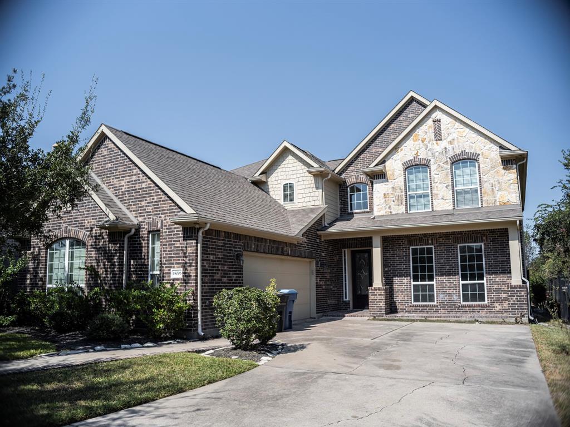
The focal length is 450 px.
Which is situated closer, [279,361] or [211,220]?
[279,361]

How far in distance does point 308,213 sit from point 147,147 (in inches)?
269

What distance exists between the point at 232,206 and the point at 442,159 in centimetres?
849

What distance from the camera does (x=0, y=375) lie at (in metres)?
7.13

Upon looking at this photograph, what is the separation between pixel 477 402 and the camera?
6.03 meters

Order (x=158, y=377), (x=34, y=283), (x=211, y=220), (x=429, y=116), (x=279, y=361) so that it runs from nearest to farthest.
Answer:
1. (x=158, y=377)
2. (x=279, y=361)
3. (x=211, y=220)
4. (x=34, y=283)
5. (x=429, y=116)

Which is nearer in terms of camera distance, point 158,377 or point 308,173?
point 158,377

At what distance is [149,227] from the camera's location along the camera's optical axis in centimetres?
1283

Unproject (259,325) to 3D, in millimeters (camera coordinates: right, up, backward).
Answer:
(-547, -2421, -9609)

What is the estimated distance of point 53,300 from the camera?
1250 cm

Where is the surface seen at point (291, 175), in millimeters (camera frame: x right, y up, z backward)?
(310, 1672, -19812)

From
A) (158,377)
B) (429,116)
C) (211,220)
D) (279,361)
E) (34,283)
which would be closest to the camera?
(158,377)

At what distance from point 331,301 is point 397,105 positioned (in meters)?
9.21

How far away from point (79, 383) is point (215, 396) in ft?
7.00

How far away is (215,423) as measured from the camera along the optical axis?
529 cm

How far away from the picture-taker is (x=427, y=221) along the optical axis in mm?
16406

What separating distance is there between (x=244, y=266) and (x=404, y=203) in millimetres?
7647

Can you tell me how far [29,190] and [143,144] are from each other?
5.93 metres

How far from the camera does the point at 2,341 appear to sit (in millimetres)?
10609

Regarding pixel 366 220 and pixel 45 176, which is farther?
pixel 366 220

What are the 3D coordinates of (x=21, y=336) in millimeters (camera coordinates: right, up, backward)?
(-6749, -3157, -11398)

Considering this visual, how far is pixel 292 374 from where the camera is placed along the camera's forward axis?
7832mm

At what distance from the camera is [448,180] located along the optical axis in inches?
675
